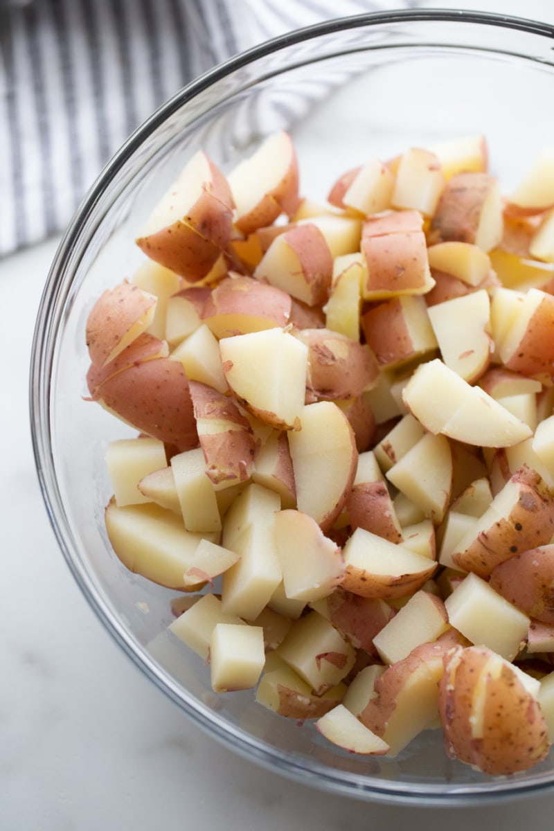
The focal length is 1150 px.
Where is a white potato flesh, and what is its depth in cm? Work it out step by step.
Location: (460, 408)
Edges: (408, 381), (521, 440)
Apparent size = √((521 - 408)² + (440 - 381)²) = 127 px
True size ≈ 3.9 cm
Distance from the camera = focal length · true size / apparent size = 1150 · 3.9 / 127 = 35.3 cm
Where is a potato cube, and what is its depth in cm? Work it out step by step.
Location: (487, 618)
Edges: (455, 590), (520, 647)
Apparent size = √((520 - 455)² + (647 - 590)²) = 86 px
True size ≈ 2.5 cm
Distance from the camera = focal length · true size / apparent size = 1150 · 2.5 / 86 = 33.4 cm
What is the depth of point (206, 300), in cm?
37.7
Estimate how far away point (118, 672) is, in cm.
39.4
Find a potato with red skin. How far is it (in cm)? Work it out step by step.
Location: (191, 220)
Edges: (173, 270), (212, 162)
Apparent size = √((212 - 173)² + (270 - 162)²) = 115 px
True size ≈ 3.7 cm
Distance from the camera = focal length · true size / apparent size = 1150 · 3.7 / 115 = 37.0 cm
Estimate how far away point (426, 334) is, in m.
0.379
